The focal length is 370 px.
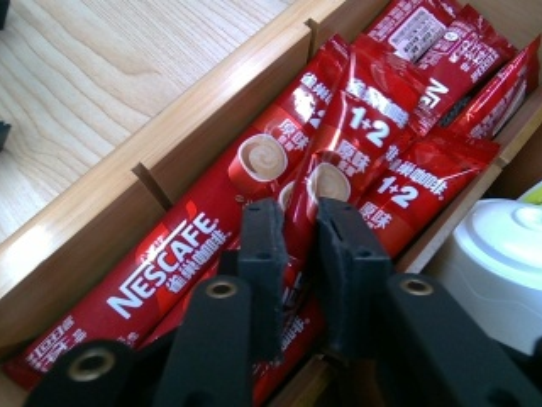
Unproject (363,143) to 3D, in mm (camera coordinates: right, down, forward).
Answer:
(28, -18, 110)

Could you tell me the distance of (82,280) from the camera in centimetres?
10.9

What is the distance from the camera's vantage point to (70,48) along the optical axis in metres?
0.202

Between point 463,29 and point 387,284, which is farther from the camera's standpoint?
point 463,29

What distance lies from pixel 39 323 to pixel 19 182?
9.7 centimetres

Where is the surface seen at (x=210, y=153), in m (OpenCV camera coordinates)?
(-0.019, -0.016, 0.114)

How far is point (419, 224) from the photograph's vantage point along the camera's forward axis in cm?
10.4

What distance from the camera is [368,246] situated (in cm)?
7.3

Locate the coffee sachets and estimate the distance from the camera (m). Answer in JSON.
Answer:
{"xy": [332, 160], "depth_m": 0.109}

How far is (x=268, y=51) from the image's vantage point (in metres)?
0.111

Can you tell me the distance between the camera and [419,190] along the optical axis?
105 millimetres

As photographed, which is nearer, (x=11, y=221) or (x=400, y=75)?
(x=400, y=75)

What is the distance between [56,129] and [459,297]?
19.2 cm

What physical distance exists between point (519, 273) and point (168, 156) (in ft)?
0.313

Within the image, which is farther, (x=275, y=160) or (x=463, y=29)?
(x=463, y=29)

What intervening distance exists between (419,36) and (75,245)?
0.139 meters

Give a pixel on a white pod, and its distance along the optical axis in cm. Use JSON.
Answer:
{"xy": [522, 255], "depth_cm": 9.3}

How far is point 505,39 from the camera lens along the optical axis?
14.0cm

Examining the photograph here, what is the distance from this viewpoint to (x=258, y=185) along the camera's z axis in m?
0.112
